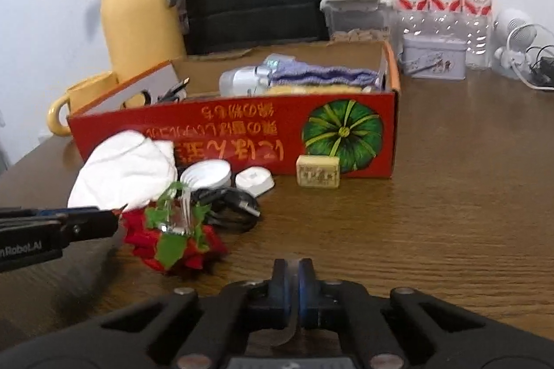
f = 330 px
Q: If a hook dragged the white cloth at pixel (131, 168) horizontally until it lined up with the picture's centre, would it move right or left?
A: Right
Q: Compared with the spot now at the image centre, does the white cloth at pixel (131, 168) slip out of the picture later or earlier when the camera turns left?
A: Later
